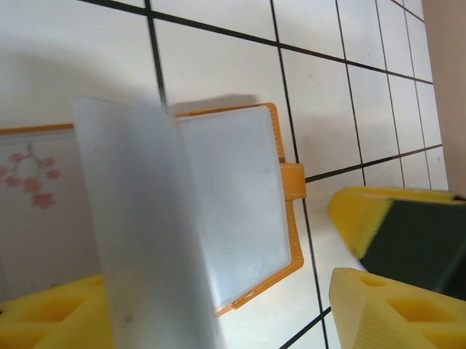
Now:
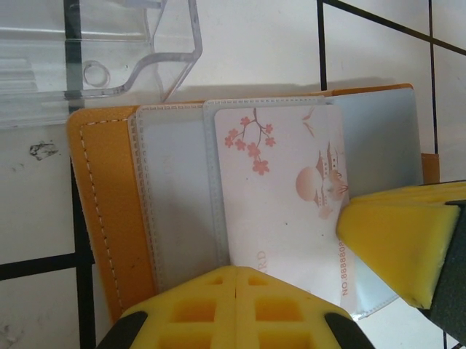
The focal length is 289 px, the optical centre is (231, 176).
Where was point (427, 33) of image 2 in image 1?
[273, 39]
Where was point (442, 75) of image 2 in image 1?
[293, 75]
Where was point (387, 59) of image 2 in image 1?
[231, 65]
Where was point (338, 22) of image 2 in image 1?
[170, 35]
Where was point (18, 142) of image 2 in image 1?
out of view
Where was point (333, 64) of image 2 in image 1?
[168, 74]
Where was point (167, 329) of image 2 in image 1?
on the gripper
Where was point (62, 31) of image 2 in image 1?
out of view
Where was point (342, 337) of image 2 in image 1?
on the gripper
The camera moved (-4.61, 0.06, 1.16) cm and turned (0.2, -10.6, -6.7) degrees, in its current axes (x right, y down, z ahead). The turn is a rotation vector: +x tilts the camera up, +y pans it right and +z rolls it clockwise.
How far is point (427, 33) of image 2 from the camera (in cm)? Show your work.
Same point in image 1: (273, 39)
Lens distortion: small
Without the rotation = (273, 39) rotated by (-0.2, 10.6, 6.7) degrees = (346, 43)
Disparity in x = 346 − 427 = -81 px
Pixels from centre = 346 − 231 = 115 px
Depth = (focal length × move right − pixels from centre × move ahead) / disparity = (289 × (-4.61) − 115 × 1.16) / (-81) = (-1332.29 − 133.4) / (-81) = -1465.69 / (-81) = 18.1 cm
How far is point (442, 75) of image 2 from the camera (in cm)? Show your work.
Same point in image 1: (293, 75)
Lens distortion: small
Without the rotation = (293, 75) rotated by (-0.2, 10.6, 6.7) degrees = (364, 81)
Disparity in x = 364 − 442 = -78 px
Pixels from centre = 364 − 231 = 133 px
Depth = (focal length × move right − pixels from centre × move ahead) / disparity = (289 × (-4.61) − 133 × 1.16) / (-78) = (-1332.29 − 154.28) / (-78) = -1486.57 / (-78) = 19.1 cm
